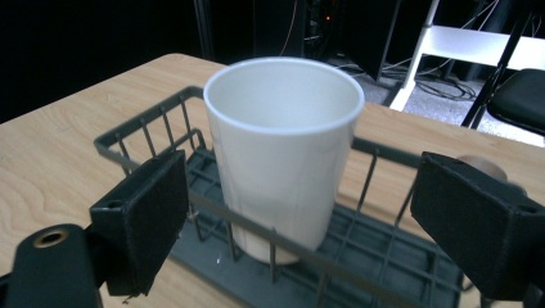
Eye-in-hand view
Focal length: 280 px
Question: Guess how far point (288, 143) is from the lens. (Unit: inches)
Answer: about 4.2 inches

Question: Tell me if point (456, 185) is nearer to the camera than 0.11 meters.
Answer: yes

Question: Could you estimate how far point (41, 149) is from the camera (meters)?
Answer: about 0.332 meters

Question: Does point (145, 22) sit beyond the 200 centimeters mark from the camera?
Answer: no

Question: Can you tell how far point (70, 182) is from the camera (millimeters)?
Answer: about 288 millimeters

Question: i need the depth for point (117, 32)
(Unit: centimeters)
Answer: about 112.1 centimeters

